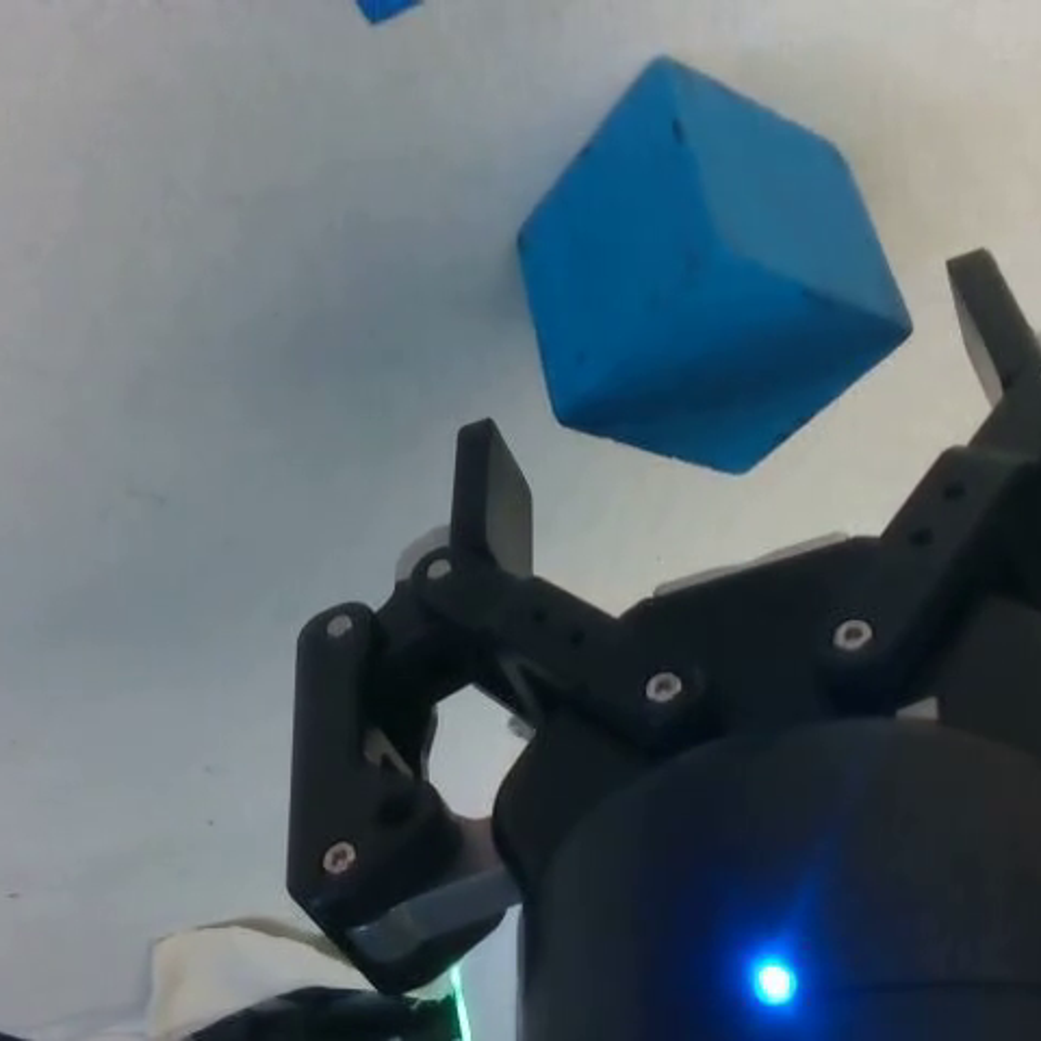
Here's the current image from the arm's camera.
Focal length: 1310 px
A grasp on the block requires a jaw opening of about 6.7 cm.
